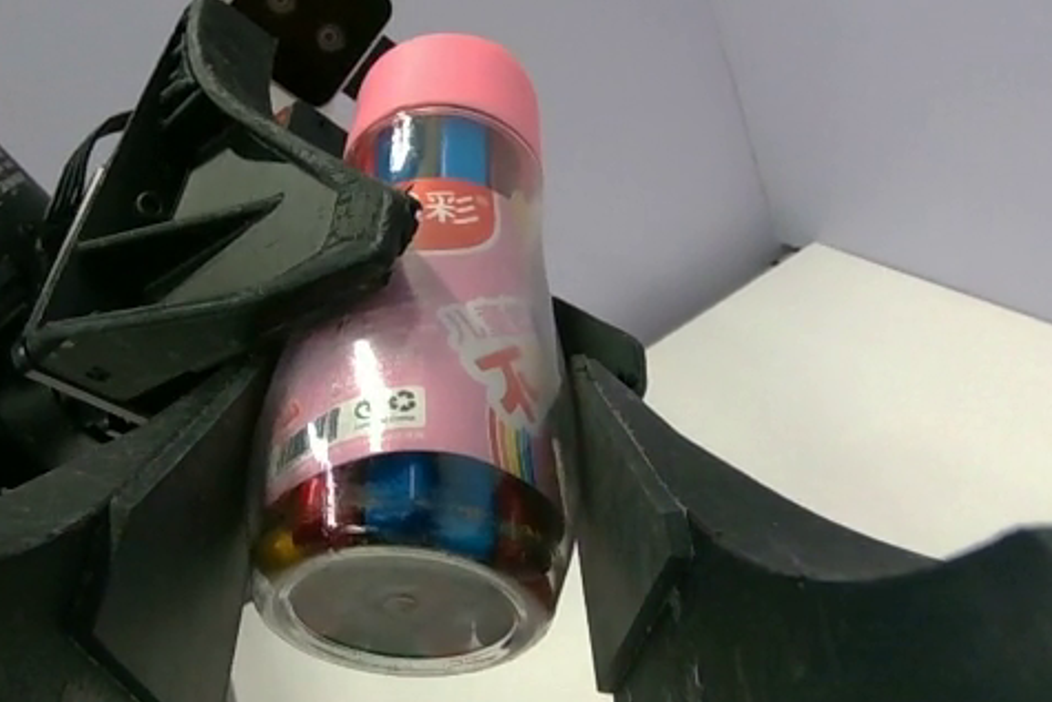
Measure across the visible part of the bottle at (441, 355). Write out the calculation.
Physical size ≈ 4.2 cm
Opposite edges: (284, 355), (559, 355)
Size in the image = 559 − 284 = 275 px
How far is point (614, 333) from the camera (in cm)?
16.0
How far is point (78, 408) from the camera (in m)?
0.24
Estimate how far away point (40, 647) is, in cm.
6.7
